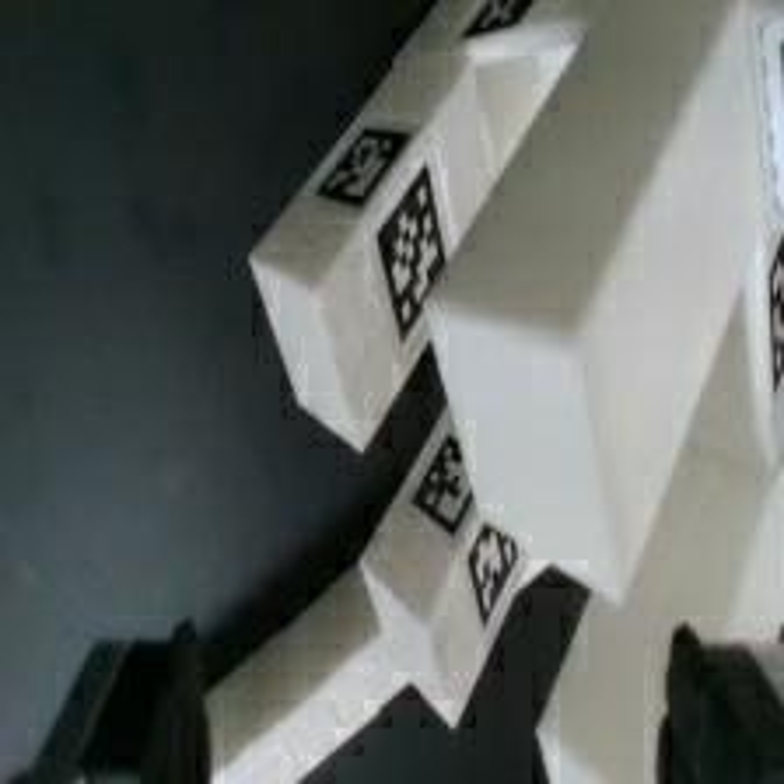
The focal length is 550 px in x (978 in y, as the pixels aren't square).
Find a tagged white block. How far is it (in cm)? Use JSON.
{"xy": [579, 323], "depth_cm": 8.5}
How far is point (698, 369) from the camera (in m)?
0.11
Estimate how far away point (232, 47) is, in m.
0.18
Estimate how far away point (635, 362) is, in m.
0.09
